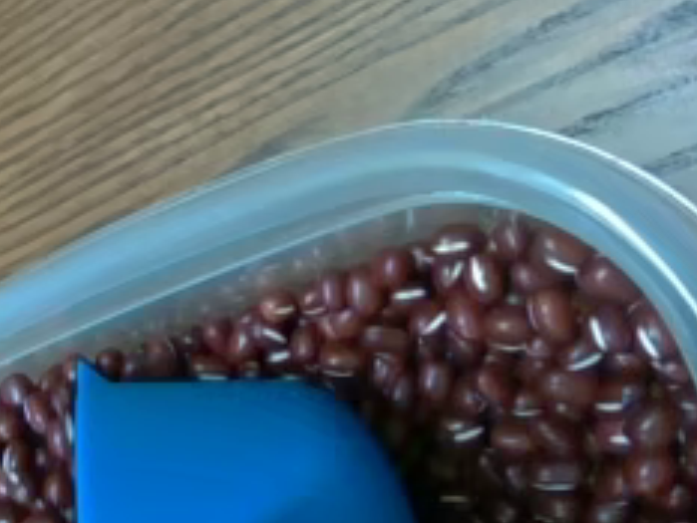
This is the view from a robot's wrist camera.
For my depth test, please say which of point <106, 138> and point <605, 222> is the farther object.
point <106, 138>
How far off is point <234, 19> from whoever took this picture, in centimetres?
approx. 21.8 centimetres
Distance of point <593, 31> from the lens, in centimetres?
approx. 18.9 centimetres
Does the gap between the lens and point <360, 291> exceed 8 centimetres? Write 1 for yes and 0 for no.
1
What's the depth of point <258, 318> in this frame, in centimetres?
approx. 16.5 centimetres
